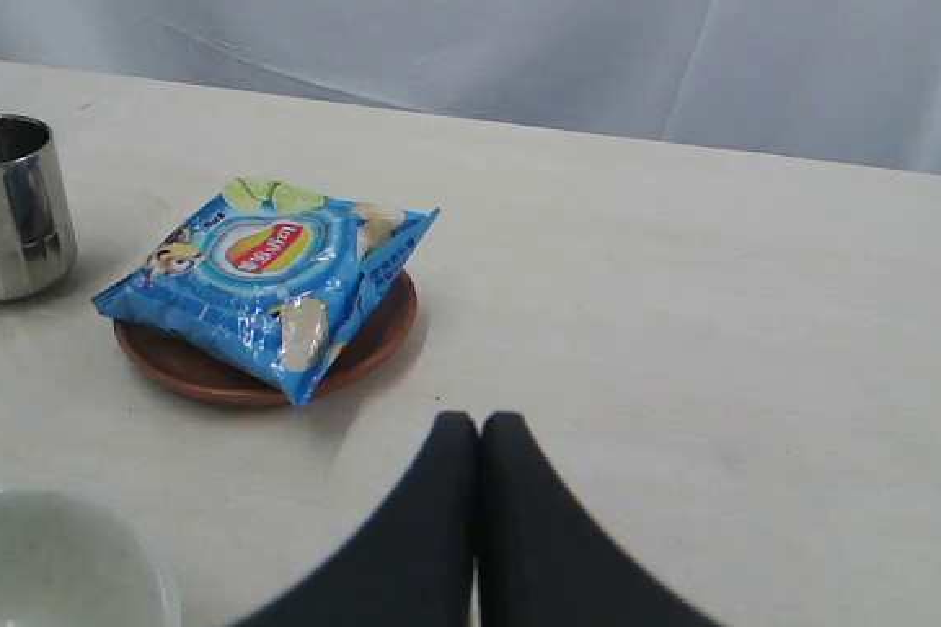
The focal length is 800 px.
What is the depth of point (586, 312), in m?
0.475
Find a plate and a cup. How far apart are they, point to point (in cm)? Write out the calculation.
Plate: at (183, 368), depth ≈ 39.1 cm
Cup: at (0, 206), depth ≈ 41.1 cm
Offset in the image plane ≈ 12.7 cm
Depth offset = 41.1 − 39.1 = 2.0 cm
Total distance = √(offset in the image plane² + depth offset²) = √(12.7² + 2.0²) = 12.9 cm
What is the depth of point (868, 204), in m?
0.630
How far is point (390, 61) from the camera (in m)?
0.912
